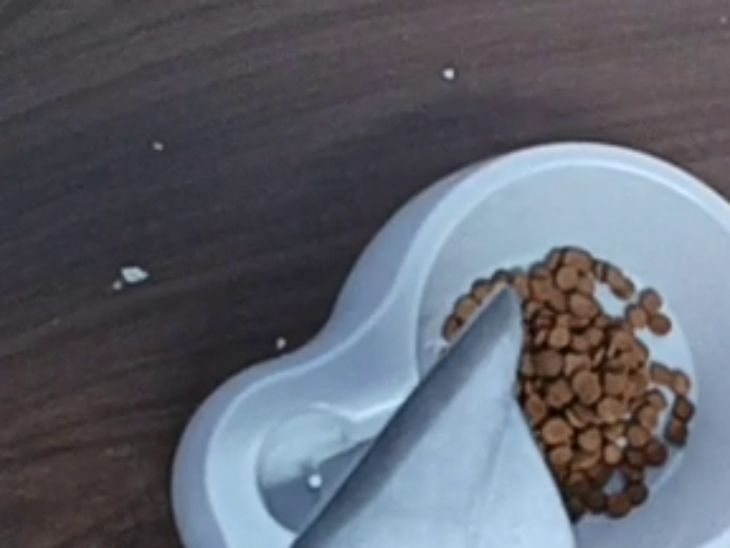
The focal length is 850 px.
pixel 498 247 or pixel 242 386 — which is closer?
pixel 242 386

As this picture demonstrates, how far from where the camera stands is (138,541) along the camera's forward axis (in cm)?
25.2

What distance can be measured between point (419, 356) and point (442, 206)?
44 millimetres

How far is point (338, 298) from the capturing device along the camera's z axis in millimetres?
278

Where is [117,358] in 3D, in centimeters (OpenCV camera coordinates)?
(-8.1, 2.6, 27.1)

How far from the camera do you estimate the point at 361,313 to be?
242 millimetres

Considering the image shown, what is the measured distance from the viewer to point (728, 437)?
0.257 metres

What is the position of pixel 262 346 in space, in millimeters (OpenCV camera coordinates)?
(-34, 23, 278)

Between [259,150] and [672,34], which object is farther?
[672,34]

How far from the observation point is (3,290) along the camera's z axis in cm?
27.3

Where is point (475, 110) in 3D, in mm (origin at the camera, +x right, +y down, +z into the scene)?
(40, -62, 319)

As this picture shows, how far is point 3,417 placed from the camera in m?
0.259

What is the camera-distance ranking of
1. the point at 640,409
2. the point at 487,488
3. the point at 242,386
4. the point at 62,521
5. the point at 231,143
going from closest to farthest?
the point at 487,488
the point at 242,386
the point at 62,521
the point at 640,409
the point at 231,143

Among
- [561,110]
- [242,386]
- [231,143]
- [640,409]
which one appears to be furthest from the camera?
[561,110]

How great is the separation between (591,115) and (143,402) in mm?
199

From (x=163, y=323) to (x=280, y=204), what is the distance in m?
0.057

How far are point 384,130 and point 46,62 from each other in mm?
130

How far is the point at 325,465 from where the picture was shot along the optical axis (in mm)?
226

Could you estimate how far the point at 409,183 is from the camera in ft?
0.999

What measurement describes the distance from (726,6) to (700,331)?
174mm

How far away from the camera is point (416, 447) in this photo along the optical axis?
10.5cm

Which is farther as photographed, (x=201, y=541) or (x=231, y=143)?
(x=231, y=143)

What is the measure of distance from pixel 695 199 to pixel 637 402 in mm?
72
